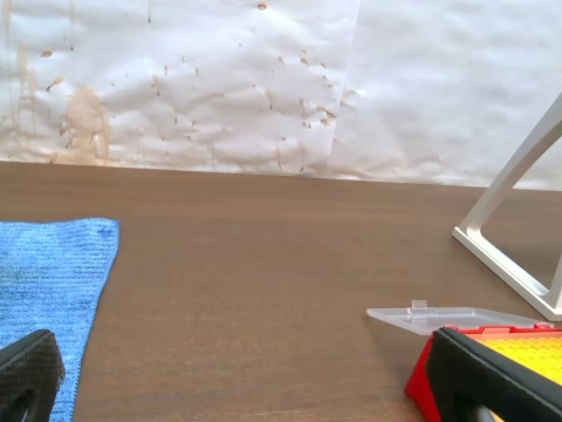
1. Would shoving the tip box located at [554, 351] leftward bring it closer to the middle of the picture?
Yes.
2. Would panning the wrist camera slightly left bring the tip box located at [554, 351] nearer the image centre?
No.
